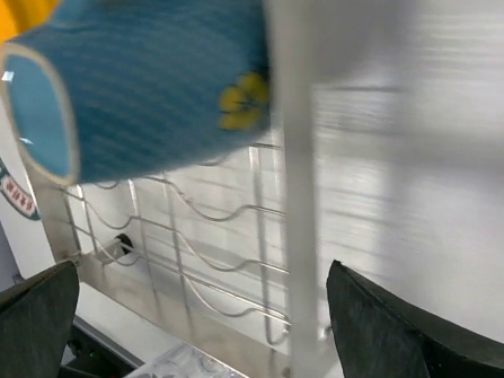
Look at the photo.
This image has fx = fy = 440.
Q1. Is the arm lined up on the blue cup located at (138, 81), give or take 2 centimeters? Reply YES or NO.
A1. NO

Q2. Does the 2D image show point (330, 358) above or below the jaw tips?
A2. below

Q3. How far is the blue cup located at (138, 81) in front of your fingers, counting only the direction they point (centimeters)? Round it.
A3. about 5 centimeters

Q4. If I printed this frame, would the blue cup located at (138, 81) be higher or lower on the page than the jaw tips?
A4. higher

